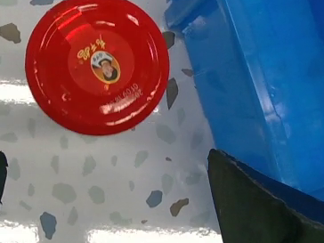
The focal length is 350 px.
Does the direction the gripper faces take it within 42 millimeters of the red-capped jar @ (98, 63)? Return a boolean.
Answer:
true
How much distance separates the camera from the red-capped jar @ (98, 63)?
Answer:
156 millimeters
